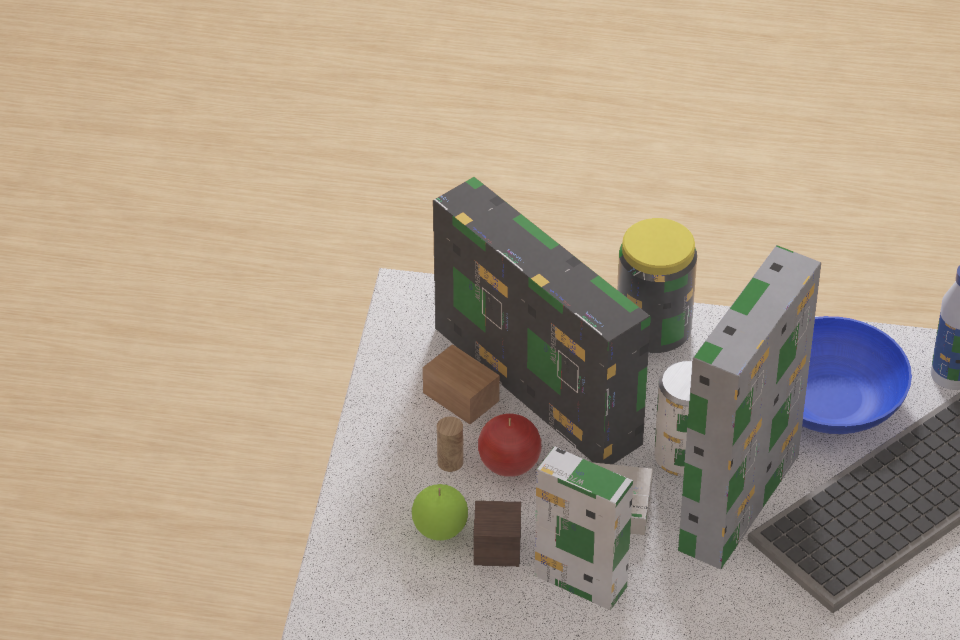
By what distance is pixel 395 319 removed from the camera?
125.70 inches

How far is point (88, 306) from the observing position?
13.822 ft

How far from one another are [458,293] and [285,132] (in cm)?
145.5

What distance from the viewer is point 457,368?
308.0 cm

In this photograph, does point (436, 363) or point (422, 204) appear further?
point (422, 204)

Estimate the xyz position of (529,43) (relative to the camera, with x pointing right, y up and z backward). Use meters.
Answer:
(0.083, 0.465, -4.649)

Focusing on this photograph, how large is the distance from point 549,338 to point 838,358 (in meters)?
0.367

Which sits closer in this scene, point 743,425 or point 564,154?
point 743,425

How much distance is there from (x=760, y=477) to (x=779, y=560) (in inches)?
3.54

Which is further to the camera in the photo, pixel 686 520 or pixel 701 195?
pixel 701 195

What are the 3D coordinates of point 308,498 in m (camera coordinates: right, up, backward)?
(-0.245, -0.255, -3.940)

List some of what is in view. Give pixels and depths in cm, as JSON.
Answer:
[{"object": "box", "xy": [582, 527], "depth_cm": 282.3}, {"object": "bowl", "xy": [853, 377], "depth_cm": 312.0}]

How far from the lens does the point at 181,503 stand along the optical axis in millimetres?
3934

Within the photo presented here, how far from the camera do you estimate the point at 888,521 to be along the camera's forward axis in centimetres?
295.4

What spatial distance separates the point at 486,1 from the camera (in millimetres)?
4728

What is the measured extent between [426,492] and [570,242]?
141.9 centimetres

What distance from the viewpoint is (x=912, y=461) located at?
9.888 feet

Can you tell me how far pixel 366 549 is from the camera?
2950 millimetres
